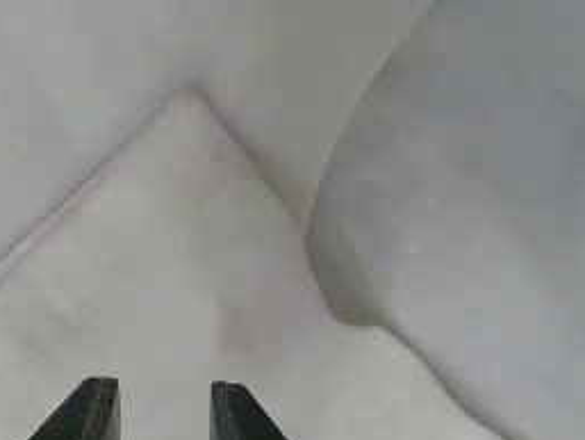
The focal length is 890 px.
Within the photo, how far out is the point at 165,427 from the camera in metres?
0.210

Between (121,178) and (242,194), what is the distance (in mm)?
26

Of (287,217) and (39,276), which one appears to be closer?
(287,217)

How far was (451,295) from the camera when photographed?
180 millimetres

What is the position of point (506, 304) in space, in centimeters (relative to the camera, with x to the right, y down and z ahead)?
(4.1, 1.7, 17.8)

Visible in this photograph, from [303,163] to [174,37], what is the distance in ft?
0.114

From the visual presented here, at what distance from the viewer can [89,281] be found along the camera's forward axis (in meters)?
0.199

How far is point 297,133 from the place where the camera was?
17.4 cm

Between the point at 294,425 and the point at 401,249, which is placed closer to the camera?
the point at 401,249

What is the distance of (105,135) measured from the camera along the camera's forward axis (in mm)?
185

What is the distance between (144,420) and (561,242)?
0.339ft

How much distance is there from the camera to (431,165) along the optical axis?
0.561ft

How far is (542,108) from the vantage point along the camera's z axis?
0.533 feet

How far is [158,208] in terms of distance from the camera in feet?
0.615

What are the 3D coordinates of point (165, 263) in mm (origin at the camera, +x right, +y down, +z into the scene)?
(-28, 9, 193)

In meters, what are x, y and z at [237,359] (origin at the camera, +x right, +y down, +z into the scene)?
(-0.012, 0.031, 0.197)

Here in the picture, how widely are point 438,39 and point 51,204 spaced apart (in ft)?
0.293

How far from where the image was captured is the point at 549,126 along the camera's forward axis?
0.163 m

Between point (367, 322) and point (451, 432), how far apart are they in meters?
0.030

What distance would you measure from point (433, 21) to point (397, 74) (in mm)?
11
